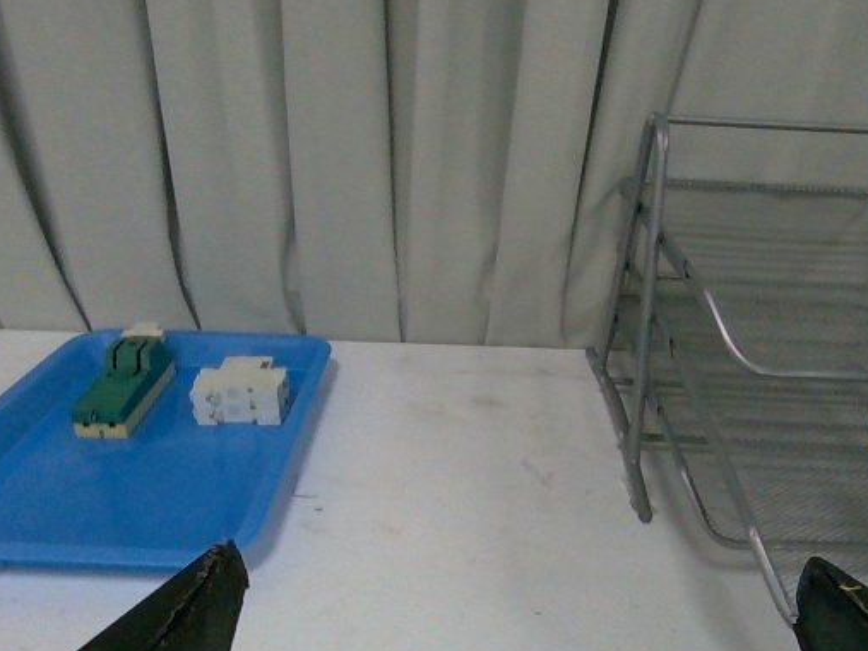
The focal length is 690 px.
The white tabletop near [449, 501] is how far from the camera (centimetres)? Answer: 52.0 centimetres
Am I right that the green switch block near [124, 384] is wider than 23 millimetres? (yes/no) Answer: Yes
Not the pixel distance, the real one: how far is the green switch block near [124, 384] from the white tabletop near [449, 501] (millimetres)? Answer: 315 millimetres
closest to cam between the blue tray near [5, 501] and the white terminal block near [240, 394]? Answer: The blue tray
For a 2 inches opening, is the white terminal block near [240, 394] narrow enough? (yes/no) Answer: No
